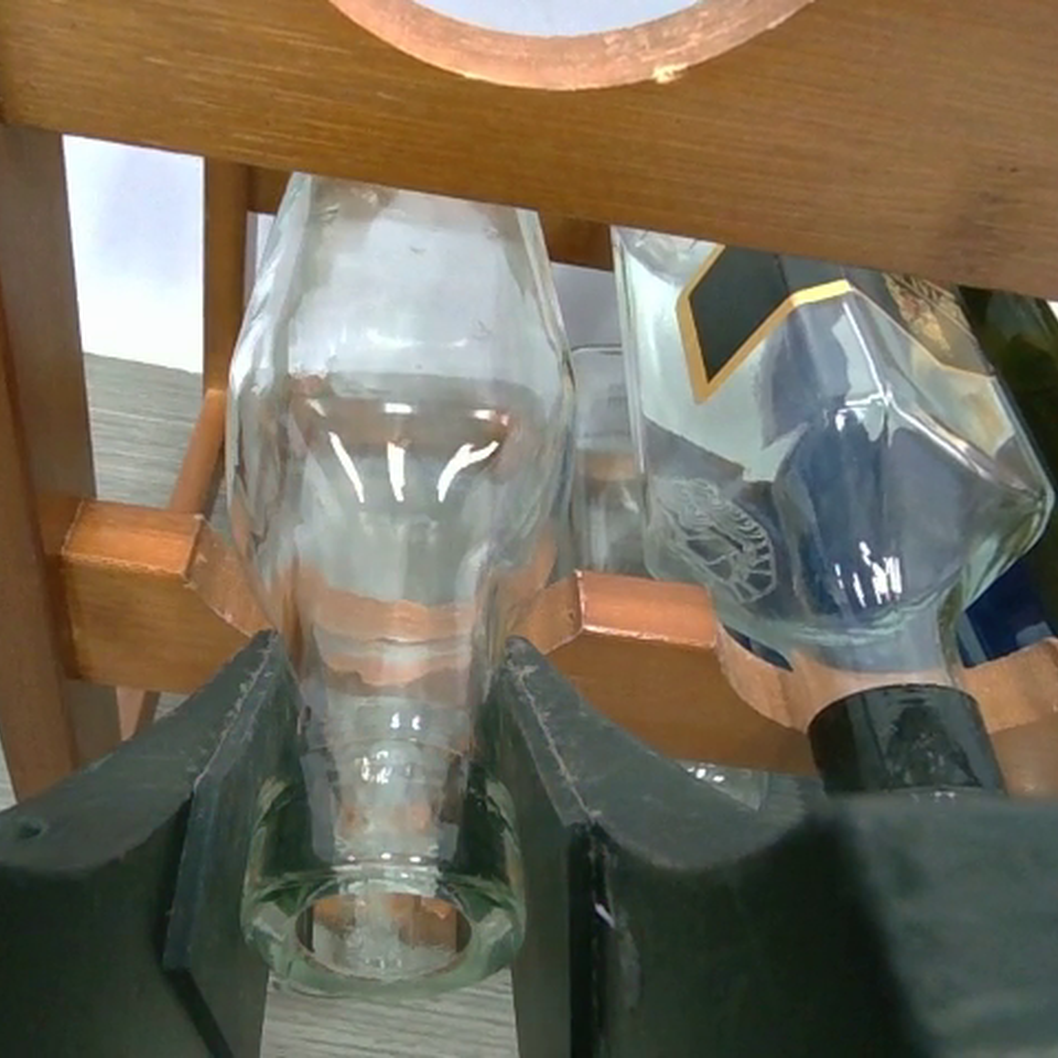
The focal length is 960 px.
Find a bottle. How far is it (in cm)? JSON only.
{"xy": [400, 384], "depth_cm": 13.1}
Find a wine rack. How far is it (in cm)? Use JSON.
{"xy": [887, 133], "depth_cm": 10.6}
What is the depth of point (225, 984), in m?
0.093
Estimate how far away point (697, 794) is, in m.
0.085
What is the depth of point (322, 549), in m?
0.130
